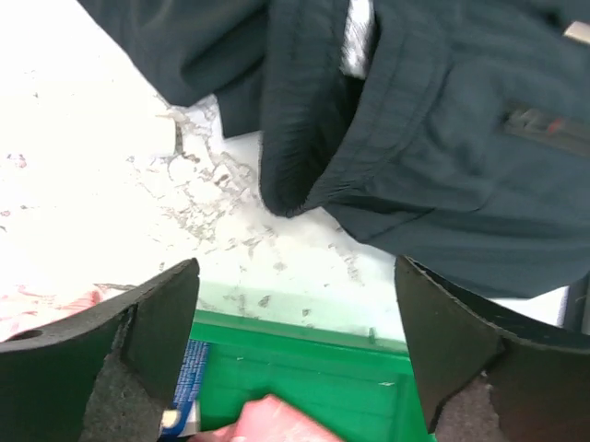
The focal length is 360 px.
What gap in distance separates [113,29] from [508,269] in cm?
33.2

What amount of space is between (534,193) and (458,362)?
0.138 m

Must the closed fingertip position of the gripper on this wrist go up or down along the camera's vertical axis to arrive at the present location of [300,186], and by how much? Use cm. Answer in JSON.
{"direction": "up", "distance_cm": 4.1}

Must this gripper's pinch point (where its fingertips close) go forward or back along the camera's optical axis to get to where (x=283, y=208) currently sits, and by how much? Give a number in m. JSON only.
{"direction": "forward", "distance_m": 0.082}

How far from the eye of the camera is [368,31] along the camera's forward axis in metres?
0.179

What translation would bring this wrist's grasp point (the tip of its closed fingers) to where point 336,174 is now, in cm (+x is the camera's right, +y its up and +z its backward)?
(2.0, 4.4, -3.9)

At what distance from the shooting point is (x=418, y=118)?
178 millimetres

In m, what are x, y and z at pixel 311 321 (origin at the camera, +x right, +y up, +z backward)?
(0.009, -0.078, -0.284)

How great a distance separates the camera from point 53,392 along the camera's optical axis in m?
0.062

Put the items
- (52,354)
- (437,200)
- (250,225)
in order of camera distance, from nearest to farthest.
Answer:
(52,354) → (437,200) → (250,225)

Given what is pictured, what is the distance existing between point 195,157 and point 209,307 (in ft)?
0.397

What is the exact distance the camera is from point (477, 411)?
8.1 centimetres

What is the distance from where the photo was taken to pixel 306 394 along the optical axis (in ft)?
0.945

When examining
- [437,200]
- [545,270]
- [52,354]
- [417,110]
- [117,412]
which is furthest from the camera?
[545,270]

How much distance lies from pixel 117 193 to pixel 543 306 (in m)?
0.342

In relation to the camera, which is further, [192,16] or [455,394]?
[192,16]

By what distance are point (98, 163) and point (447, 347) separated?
300 millimetres

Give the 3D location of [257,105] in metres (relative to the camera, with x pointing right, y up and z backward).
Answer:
(-0.031, 0.084, -0.260)

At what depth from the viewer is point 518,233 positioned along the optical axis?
207 millimetres

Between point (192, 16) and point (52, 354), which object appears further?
point (192, 16)

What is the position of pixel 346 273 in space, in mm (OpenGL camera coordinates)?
(35, -39, -277)

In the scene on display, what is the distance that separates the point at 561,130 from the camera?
180 mm

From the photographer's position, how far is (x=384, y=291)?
27.4 cm

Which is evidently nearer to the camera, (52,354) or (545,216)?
(52,354)

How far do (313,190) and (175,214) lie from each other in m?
0.146

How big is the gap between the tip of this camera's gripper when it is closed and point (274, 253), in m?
0.136

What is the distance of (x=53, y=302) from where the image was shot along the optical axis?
28.8 cm
